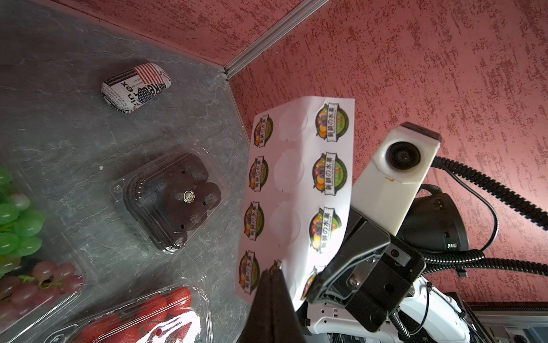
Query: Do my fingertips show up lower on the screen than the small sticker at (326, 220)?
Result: yes
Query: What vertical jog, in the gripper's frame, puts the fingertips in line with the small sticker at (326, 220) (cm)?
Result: 2.6 centimetres up
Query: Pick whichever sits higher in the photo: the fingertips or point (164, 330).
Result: the fingertips
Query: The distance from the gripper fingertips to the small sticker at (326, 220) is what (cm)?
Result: 3.8 centimetres
